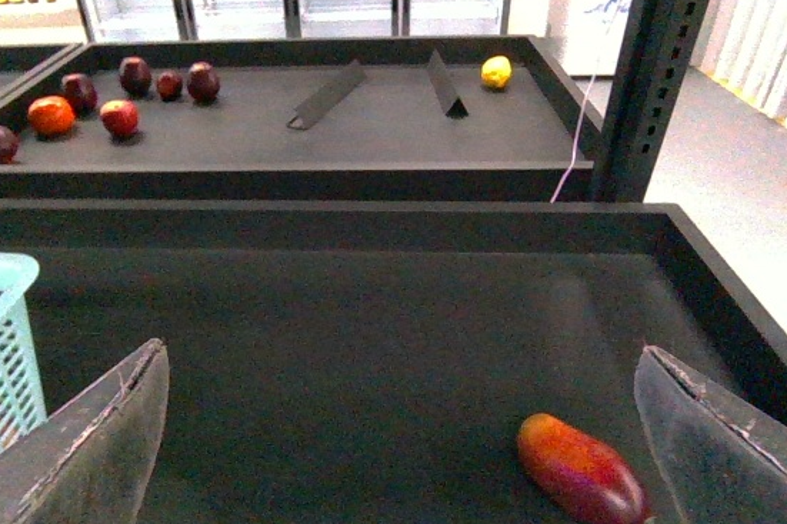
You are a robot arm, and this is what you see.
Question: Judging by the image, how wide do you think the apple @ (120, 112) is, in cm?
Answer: 6.9 cm

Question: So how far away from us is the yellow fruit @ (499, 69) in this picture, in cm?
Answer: 132.4 cm

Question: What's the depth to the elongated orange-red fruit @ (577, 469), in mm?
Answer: 473 mm

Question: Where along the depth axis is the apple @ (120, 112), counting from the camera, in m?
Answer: 1.146 m

